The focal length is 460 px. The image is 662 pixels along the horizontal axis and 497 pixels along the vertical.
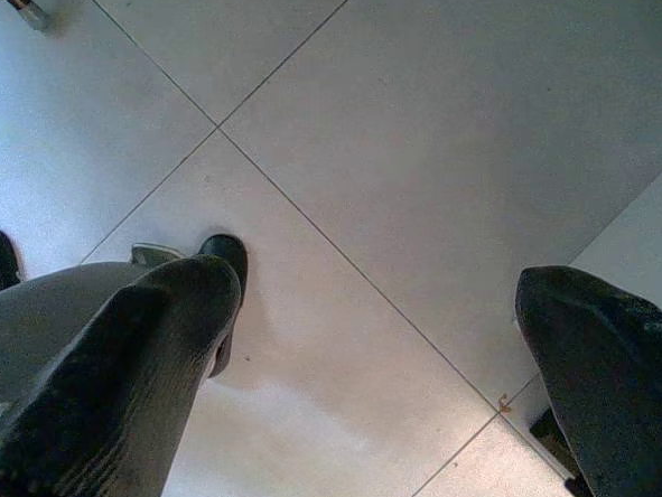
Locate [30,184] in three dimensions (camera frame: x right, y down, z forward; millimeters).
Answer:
(-387, -83, 584)

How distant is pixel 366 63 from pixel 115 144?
1.124 ft

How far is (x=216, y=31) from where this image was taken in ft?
1.90

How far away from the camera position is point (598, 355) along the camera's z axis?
7.1 cm

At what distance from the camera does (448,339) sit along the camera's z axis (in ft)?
2.10

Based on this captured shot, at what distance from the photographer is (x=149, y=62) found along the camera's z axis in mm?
577

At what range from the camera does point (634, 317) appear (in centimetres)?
6.8

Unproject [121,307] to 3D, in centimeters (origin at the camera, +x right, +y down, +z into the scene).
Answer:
(-3.1, 0.9, 6.8)

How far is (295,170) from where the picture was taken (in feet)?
1.97

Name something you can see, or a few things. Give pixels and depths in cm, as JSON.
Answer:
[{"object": "tiled floor", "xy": [422, 121], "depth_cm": 60.2}]

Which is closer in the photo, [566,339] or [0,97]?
[566,339]

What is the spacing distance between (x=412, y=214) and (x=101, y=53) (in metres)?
0.45

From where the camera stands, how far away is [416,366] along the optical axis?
2.114 feet

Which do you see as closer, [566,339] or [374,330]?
[566,339]

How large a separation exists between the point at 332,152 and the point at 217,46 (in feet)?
0.65

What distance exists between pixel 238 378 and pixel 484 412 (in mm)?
358

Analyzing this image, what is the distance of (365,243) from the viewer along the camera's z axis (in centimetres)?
61.4
